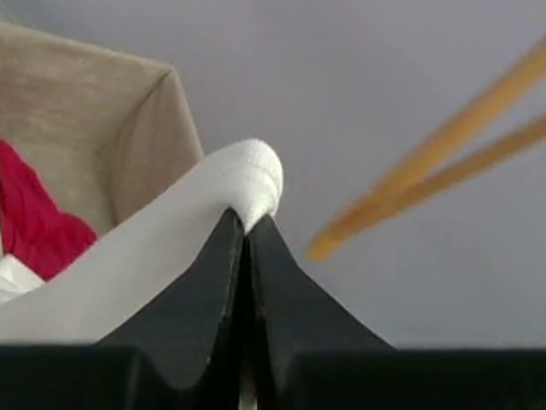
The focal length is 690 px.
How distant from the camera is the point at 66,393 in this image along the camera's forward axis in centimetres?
3.3

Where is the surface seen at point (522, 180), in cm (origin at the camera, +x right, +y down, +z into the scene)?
(29.6, -3.1, 82.7)

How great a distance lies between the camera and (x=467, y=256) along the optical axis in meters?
0.899

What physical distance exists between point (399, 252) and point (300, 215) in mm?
143

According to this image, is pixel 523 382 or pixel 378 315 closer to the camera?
pixel 523 382

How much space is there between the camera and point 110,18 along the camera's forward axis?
0.944 metres

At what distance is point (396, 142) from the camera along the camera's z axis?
864mm

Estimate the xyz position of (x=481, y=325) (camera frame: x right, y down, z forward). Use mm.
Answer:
(276, 158, 941)

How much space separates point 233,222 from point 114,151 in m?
0.742

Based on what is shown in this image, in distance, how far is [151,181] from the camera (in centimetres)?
79.2

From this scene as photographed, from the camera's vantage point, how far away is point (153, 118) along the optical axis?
0.797 m

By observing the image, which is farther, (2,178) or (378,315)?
(378,315)

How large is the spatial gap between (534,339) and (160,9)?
655 mm

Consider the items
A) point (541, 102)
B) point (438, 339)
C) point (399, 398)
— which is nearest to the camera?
point (399, 398)

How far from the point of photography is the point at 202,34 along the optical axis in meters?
0.899

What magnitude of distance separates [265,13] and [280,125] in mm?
149

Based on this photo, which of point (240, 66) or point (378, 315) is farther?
point (378, 315)

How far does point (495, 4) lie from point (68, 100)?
0.491m

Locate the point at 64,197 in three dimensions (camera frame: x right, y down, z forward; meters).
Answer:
(-0.247, -0.009, 0.815)

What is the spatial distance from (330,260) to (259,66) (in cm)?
28.9

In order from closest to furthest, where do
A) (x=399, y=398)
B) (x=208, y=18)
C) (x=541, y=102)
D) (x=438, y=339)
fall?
(x=399, y=398) → (x=541, y=102) → (x=208, y=18) → (x=438, y=339)

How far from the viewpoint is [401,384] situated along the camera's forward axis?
0.034 meters

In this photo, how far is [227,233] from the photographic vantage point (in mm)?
128
